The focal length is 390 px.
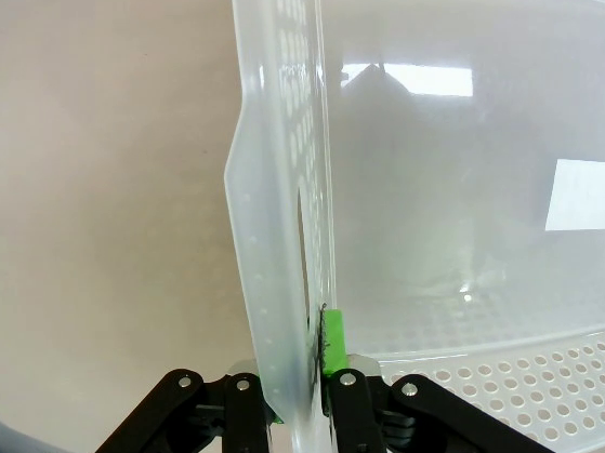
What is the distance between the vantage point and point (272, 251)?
0.295ft

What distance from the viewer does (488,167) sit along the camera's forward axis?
158mm

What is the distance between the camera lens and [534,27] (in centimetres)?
13.1

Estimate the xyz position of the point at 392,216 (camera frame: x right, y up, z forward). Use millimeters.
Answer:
(40, 4, 172)

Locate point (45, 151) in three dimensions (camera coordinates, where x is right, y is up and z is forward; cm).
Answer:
(-14.1, 4.2, 18.1)

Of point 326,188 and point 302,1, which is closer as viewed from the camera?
point 302,1

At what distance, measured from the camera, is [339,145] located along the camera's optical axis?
162 mm

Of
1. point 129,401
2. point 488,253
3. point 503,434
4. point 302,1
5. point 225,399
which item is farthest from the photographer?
point 129,401

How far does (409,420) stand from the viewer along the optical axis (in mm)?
90

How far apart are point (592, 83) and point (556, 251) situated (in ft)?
0.285

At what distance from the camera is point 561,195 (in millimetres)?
160

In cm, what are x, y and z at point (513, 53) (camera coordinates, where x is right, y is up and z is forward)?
(8.9, 7.3, 13.7)

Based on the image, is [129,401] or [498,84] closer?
[498,84]

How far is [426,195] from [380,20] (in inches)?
3.05

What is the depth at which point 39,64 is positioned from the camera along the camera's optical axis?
15.9 centimetres

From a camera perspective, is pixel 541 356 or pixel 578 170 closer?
pixel 578 170

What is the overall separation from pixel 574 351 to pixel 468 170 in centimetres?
13.9

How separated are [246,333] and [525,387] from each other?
0.161 m

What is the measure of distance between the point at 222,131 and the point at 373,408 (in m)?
0.128

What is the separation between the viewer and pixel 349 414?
95 millimetres

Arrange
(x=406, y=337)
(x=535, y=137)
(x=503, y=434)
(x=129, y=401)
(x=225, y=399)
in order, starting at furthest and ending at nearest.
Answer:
(x=129, y=401), (x=406, y=337), (x=535, y=137), (x=225, y=399), (x=503, y=434)

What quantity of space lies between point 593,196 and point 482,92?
8.4 cm

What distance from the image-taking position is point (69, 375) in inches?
10.35
